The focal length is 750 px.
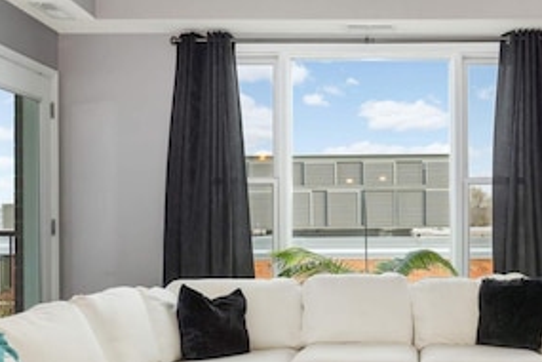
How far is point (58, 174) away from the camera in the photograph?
18.0ft

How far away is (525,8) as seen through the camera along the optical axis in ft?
15.7

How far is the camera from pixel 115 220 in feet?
18.0

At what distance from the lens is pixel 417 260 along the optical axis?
517 centimetres

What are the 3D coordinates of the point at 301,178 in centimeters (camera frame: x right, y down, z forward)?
(23, -2, 553)

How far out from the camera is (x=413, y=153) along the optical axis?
5.41 m

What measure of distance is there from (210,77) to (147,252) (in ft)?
4.25

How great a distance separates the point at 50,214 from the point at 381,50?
2.54m

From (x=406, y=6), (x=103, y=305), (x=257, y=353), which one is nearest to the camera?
(x=103, y=305)

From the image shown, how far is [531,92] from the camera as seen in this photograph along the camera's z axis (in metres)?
5.00

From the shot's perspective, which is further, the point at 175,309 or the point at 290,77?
the point at 290,77

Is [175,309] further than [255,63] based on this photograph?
No

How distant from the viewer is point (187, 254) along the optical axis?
5224 mm

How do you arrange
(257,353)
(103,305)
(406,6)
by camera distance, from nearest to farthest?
(103,305) → (257,353) → (406,6)

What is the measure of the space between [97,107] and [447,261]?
8.78 ft

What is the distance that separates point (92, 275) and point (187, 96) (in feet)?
4.67

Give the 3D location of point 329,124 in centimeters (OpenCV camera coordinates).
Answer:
(44, -41, 553)

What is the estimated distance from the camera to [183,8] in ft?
16.6

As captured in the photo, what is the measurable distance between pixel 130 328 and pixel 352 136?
2584 mm

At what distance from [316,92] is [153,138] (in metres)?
1.20

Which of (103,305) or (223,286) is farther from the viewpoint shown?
(223,286)

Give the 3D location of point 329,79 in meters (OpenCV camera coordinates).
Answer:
(0.44, -0.74, 5.55)

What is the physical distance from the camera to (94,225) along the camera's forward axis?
551cm
